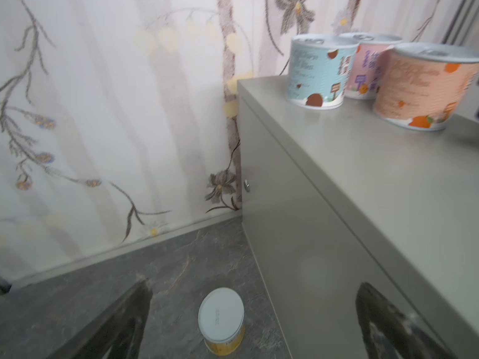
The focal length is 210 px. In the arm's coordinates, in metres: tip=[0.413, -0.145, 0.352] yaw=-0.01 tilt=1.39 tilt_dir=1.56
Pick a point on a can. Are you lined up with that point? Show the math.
Can: pixel (322, 55)
Spot straight below the gripper: (250, 290)
Offset right in the image ≈ 0.075 m
Offset up in the image ≈ 0.193 m
Image right, in the arm's axes = (cos(yaw), sin(yaw)) = (cos(-0.01), sin(-0.01)) = (1.000, -0.010)
Image up, in the arm's axes = (-sin(yaw), cos(yaw)) = (0.010, 1.000)
Move = offset right × image right + offset up × image up = 0.075 × (1.000, -0.010) + 0.193 × (0.010, 1.000) = (0.077, 0.192) m
Goal = tip + move = (0.413, -0.145) + (0.077, 0.192) = (0.490, 0.047) m
Distance to move = √(0.077² + 0.192²) = 0.207 m
Lined up (within 0.02 m)? 0.207 ≥ 0.02, so no
